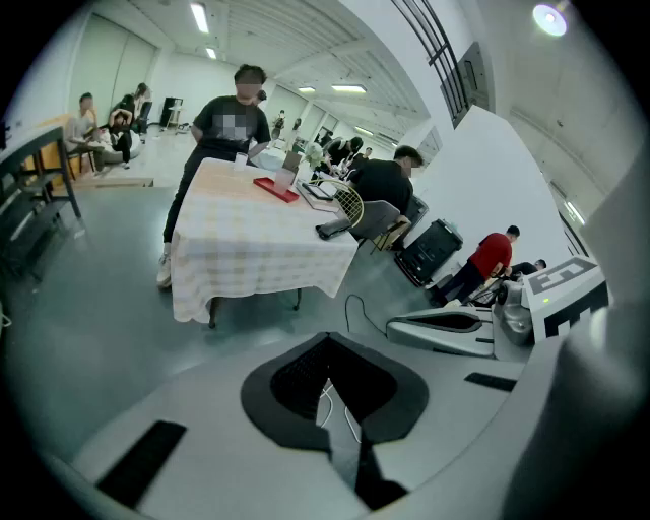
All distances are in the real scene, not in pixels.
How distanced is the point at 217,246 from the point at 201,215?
104mm

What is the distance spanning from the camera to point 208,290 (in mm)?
420

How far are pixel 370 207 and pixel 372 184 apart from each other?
0.615 ft

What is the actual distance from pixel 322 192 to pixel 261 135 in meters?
0.872

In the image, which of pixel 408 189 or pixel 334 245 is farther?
pixel 408 189

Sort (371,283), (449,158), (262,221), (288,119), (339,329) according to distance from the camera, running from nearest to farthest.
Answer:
(262,221) < (339,329) < (371,283) < (449,158) < (288,119)

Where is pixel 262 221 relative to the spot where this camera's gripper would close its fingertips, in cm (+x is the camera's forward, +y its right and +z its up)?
(32.3, -19.9, 16.3)

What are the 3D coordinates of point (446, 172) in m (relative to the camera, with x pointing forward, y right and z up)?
(2.244, 2.291, 1.651)

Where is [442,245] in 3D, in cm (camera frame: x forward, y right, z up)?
(198.2, 174.9, 20.0)

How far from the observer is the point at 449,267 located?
7.568 ft

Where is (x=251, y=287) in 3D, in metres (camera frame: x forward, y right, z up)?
(0.508, -0.266, -0.105)

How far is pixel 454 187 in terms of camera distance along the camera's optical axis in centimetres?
217.7

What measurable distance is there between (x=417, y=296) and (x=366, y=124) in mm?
6029

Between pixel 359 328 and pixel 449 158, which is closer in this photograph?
pixel 359 328

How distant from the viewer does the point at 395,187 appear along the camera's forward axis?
105.8cm

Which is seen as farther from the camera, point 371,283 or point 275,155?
point 275,155

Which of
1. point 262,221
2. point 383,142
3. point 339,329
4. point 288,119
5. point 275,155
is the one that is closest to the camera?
point 262,221

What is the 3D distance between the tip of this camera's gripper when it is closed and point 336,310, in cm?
111.7

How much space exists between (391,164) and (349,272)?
1.091 metres

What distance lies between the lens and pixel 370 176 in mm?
1080

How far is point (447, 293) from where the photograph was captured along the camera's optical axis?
75.20 inches

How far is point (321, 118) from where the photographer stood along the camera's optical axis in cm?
467.4

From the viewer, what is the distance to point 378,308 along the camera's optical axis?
142.2 cm

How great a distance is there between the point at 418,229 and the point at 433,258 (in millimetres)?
820

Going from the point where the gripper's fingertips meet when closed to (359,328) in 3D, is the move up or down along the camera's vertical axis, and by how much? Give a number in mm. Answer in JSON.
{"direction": "down", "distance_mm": 503}

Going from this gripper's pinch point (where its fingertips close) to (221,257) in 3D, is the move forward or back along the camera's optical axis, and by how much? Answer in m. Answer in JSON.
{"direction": "forward", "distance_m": 0.239}

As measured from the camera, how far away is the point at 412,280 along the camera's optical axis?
224.2 cm
